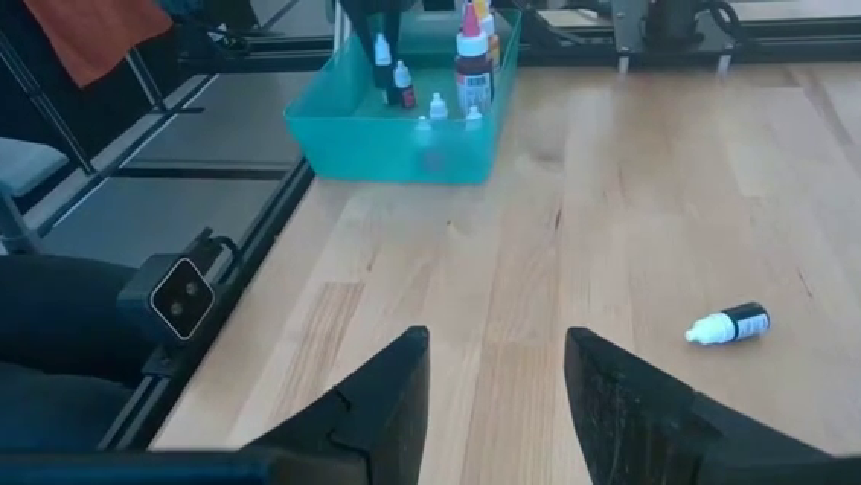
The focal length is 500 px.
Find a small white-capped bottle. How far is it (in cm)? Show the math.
Location: (739, 322)
Opposite edges: (687, 335), (766, 315)
Size in pixels = √((766 − 687)² + (335 − 315)²) = 81 px
True size ≈ 4.8 cm
Distance = focal length × true size ÷ size in pixels = 500 × 4.8 ÷ 81 = 29.6 cm
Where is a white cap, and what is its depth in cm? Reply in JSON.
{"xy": [381, 51], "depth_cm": 49.8}
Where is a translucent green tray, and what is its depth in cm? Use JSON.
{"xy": [360, 138], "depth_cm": 42.5}
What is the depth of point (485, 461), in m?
0.265
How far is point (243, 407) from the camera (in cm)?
30.3
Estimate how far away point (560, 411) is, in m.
0.282
